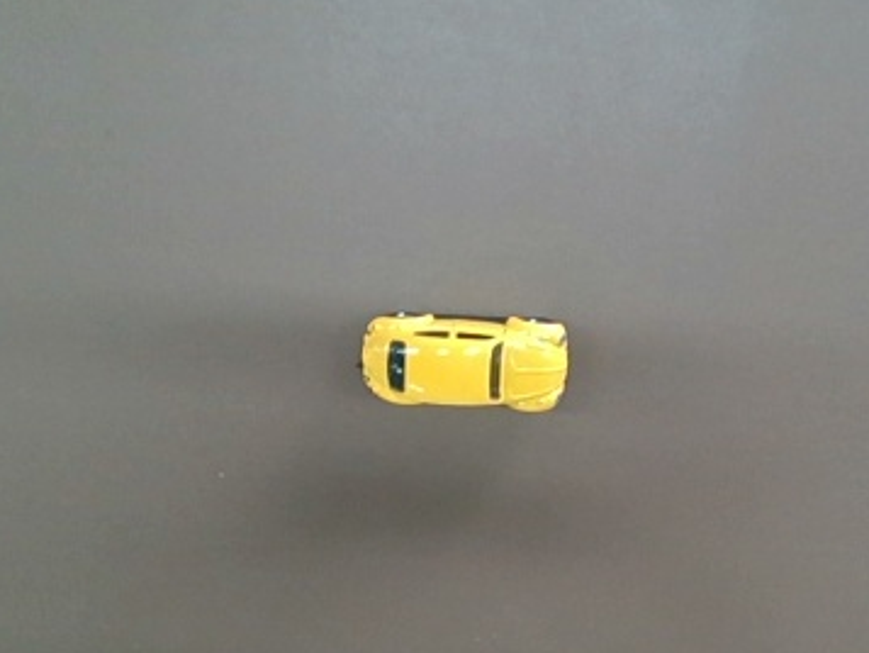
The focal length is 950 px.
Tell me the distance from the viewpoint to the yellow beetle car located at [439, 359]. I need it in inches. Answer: about 17.7 in
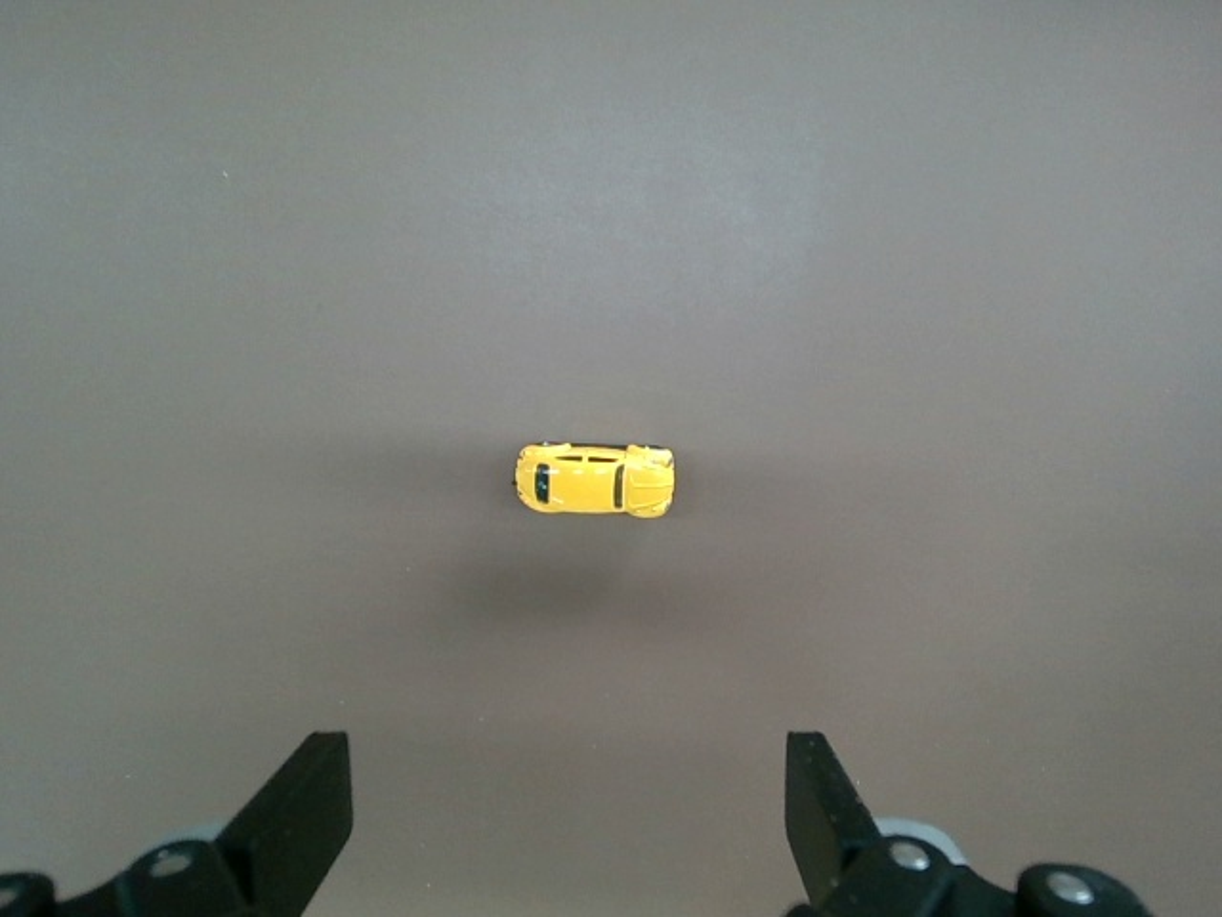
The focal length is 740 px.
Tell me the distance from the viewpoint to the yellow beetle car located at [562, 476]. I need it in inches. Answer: about 18.2 in
